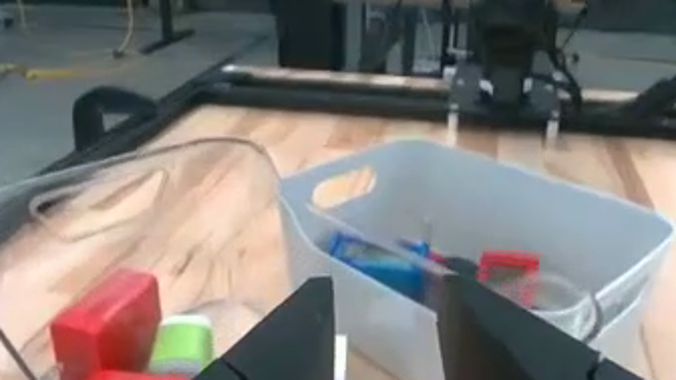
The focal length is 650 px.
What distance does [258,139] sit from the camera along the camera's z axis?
0.717 m

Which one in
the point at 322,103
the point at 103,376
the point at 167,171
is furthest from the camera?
the point at 322,103

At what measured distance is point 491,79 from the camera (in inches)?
29.22

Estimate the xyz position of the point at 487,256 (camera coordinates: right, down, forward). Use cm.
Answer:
(9.3, 4.1, 40.5)

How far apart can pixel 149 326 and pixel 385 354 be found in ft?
0.413

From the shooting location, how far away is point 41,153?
10.422ft

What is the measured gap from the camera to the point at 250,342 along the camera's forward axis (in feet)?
0.257

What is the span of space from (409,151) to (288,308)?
0.384 m

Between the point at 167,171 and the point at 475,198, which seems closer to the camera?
the point at 475,198

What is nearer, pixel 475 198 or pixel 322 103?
pixel 475 198

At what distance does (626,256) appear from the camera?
14.72 inches

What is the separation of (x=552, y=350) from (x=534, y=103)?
71.3 centimetres

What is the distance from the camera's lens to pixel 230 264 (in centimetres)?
46.5

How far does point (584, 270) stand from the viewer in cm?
39.7

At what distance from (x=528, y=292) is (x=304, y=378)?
0.332 metres

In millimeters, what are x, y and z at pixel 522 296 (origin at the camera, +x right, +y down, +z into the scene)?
(106, 62, 376)

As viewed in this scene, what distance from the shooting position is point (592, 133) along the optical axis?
29.28 inches

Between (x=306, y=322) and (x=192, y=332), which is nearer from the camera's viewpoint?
(x=306, y=322)

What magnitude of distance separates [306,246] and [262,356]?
299 millimetres

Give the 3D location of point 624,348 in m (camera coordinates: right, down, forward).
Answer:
(0.164, 0.091, 0.371)

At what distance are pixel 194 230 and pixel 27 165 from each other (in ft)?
9.393

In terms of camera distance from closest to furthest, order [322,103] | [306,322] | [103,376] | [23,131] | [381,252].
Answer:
[306,322]
[103,376]
[381,252]
[322,103]
[23,131]

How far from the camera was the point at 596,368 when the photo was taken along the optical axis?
0.071 metres
